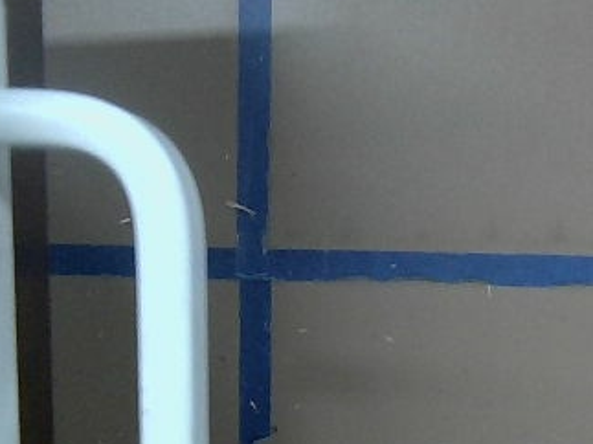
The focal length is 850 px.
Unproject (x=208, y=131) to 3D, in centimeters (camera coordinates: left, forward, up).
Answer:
(2.6, 26.5, 2.7)

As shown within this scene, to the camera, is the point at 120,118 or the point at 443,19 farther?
the point at 443,19

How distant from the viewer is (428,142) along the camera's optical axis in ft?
0.839

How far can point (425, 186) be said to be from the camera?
256mm

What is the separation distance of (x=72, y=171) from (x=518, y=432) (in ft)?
0.522

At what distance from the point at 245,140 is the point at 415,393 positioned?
0.306ft

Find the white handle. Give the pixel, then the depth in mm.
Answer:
(173, 404), 131 mm

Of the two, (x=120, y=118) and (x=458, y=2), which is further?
(x=458, y=2)

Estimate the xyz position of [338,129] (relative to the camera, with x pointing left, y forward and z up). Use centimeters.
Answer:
(-1.3, 26.0, 2.8)

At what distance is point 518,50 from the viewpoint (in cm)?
25.2

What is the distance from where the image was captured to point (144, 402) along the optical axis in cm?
13.2

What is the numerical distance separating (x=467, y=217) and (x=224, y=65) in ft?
0.283

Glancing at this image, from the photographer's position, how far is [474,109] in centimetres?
25.4

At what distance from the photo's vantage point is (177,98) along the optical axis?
0.267 meters

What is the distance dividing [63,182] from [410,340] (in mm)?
118

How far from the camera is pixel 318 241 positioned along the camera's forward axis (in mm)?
261

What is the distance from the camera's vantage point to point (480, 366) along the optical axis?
254 millimetres
